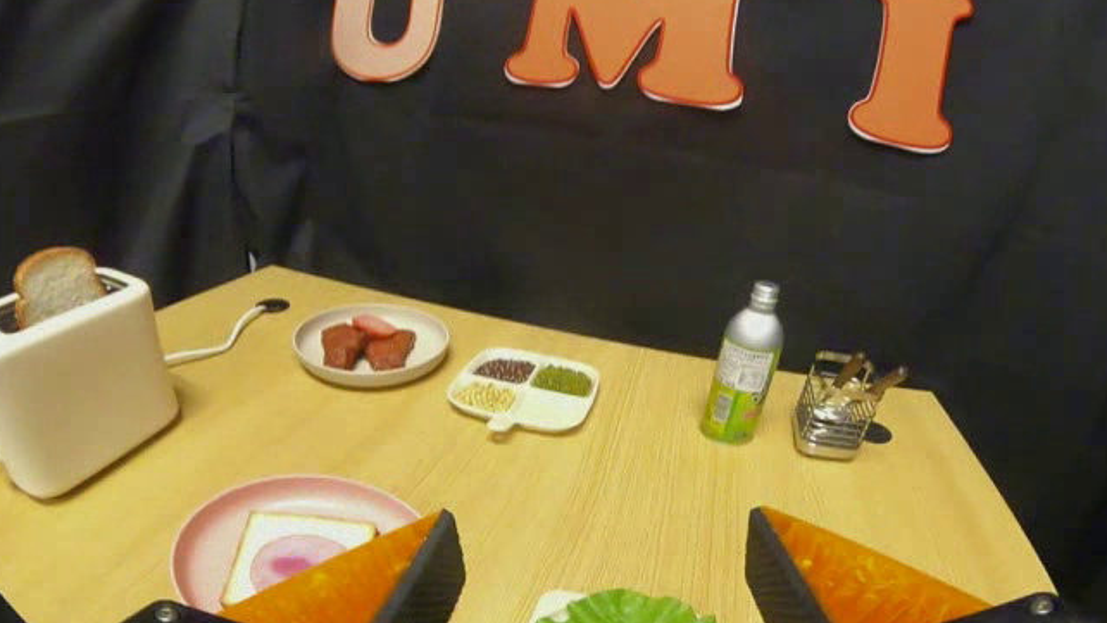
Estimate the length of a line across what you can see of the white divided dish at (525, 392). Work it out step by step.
Physical size: about 16.6 cm
Edge pixels: (453, 383), (593, 403)
Size in the image = sqrt((593 - 453)^2 + (403 - 383)^2) = 141 px
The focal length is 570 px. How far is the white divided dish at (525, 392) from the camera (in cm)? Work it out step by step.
Distance from the camera = focal length * physical size / size in the image = 570 * 16.6 / 141 = 67.1 cm
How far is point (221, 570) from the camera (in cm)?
28.5
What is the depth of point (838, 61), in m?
0.703
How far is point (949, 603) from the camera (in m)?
0.080
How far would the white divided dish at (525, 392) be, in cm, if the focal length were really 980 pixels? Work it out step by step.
Distance from the camera = focal length * physical size / size in the image = 980 * 16.6 / 141 = 115.4 cm
